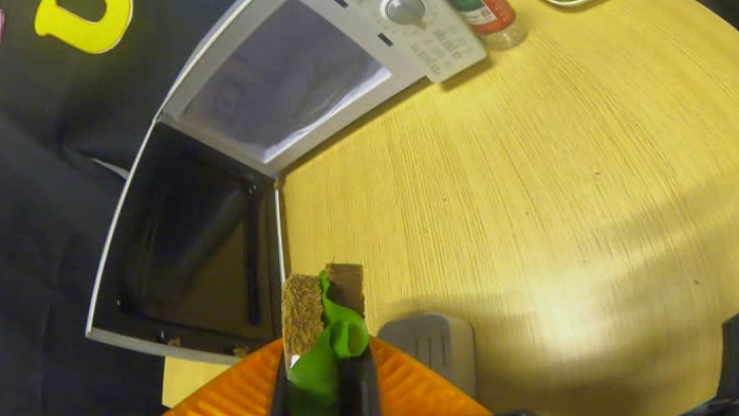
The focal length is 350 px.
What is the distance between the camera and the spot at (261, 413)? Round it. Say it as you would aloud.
eight centimetres

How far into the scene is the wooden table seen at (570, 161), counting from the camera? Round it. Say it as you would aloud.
twenty-six centimetres

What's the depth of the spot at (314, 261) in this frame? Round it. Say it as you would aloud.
forty-three centimetres

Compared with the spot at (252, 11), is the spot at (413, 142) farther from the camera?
yep

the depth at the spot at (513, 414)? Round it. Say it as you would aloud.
seven centimetres

